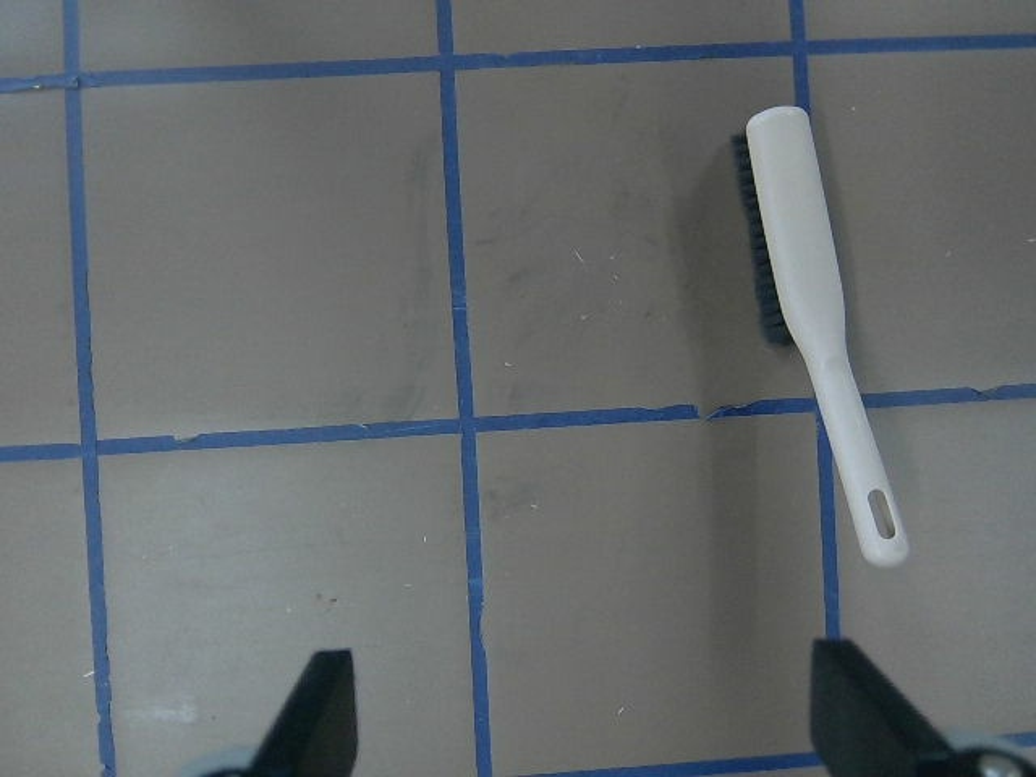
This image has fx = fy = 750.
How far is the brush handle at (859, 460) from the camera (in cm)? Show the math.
Actual size ≈ 12.0 cm
Edges: (829, 358), (890, 565)
Size in pixels = √((890 − 829)² + (565 − 358)²) = 216 px
Distance from the camera = focal length × actual size / size in pixels = 750 × 12.0 / 216 = 41.7 cm
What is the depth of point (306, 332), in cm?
48.8
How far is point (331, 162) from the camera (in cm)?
48.8
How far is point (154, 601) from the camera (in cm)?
48.5
